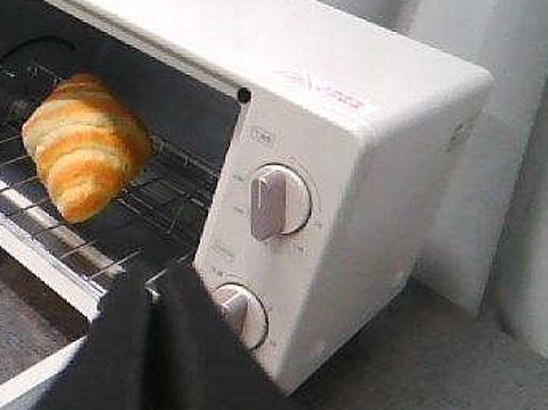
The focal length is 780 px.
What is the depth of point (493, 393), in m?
0.550
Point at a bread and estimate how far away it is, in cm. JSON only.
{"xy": [88, 145], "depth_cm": 47.7}
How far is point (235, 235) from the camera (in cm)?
41.1
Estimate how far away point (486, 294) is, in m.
0.656
